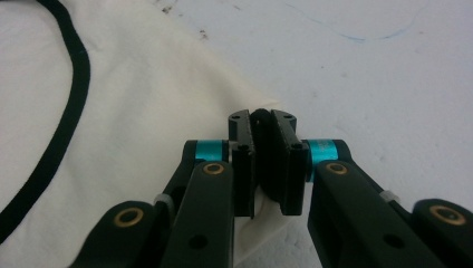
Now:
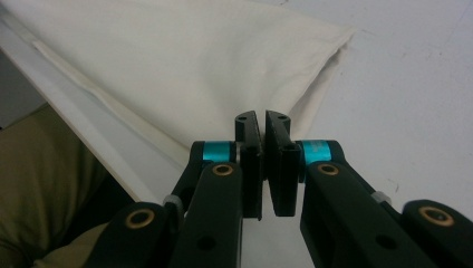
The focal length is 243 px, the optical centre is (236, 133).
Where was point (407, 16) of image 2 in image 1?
[418, 108]
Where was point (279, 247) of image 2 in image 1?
out of view
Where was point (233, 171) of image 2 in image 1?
on the gripper
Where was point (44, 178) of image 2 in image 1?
out of view
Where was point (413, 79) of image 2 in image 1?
out of view
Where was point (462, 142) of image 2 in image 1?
out of view
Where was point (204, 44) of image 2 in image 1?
out of view
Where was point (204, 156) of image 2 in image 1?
on the gripper
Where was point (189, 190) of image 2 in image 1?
on the gripper
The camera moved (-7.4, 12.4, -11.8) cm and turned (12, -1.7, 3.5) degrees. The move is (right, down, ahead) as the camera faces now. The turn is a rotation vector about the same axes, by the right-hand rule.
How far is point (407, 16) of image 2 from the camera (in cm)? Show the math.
Match in image 1: (418, 108)
Lens distortion: small
With the camera's turn undone = (418, 108) rotated by (-12, 1.7, -3.5) degrees = (428, 148)
Parallax in y = 148 − 16 = 132 px
Pixels from centre = 148 − 133 = 15 px
Depth = (focal length × move down − pixels from centre × move ahead) / parallax = (243 × 12.4 − 15 × (-11.8)) / 132 = (3013.2 − (-177)) / 132 = 3190.2 / 132 = 24.2 cm
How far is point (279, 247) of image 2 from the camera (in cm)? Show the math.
Match in image 1: out of view, so can't triangulate
Depth ≈ 12.2 cm
